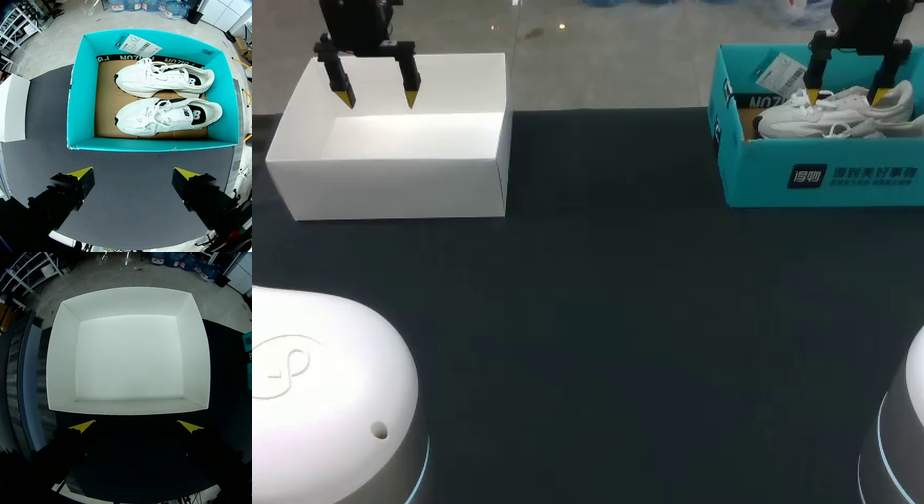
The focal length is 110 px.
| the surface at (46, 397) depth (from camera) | 381mm |
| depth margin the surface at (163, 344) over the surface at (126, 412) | 124mm |
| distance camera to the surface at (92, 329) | 364mm |
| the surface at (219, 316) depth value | 913mm |
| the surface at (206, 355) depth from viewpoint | 196mm |
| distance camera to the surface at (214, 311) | 918mm |
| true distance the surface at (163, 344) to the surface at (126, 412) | 251mm |
